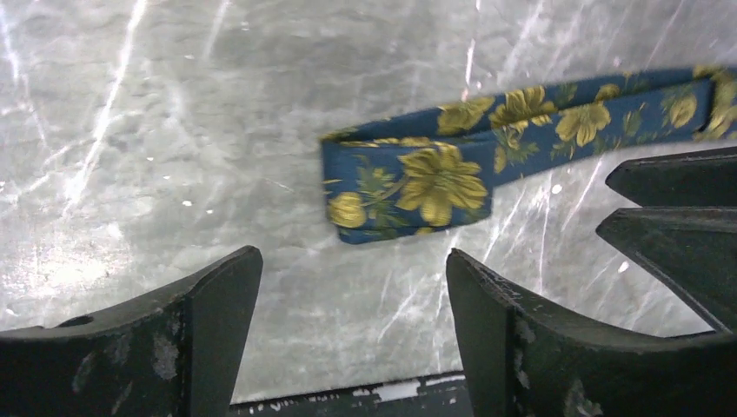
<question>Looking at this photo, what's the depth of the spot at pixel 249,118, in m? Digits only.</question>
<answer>0.18</answer>
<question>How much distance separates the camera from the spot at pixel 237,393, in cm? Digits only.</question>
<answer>22</answer>
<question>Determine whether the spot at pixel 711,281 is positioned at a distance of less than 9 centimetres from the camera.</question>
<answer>nope</answer>
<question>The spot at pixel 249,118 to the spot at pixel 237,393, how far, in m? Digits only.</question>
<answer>0.16</answer>
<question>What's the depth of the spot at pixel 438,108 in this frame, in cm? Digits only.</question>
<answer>21</answer>
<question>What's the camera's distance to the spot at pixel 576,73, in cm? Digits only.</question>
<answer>24</answer>
